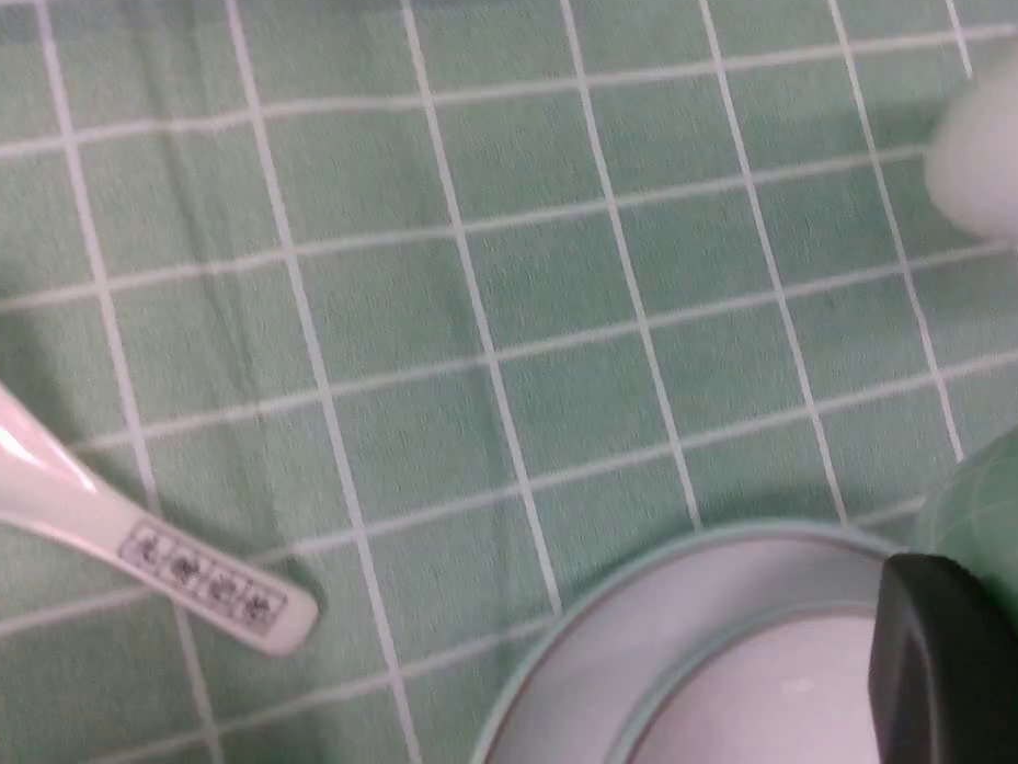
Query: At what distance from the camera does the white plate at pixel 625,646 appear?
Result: 0.259 m
